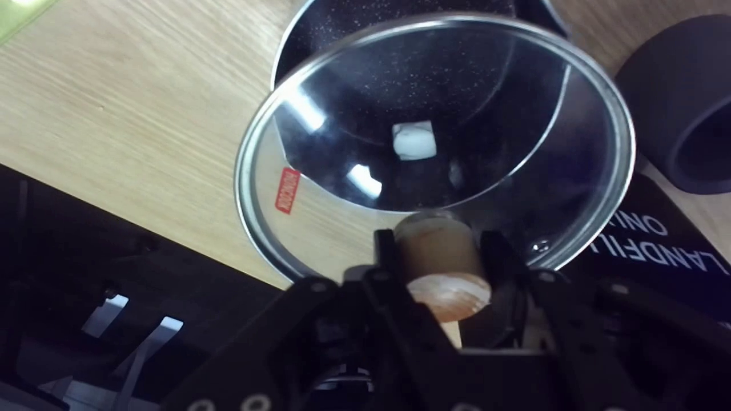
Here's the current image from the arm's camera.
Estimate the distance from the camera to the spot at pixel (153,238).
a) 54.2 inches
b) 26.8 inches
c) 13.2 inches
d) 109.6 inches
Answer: a
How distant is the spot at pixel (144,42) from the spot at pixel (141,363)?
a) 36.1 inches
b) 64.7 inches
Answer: b
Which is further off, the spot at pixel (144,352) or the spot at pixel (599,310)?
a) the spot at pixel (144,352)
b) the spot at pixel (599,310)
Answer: a
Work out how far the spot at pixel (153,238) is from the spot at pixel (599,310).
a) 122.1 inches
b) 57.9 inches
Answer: b
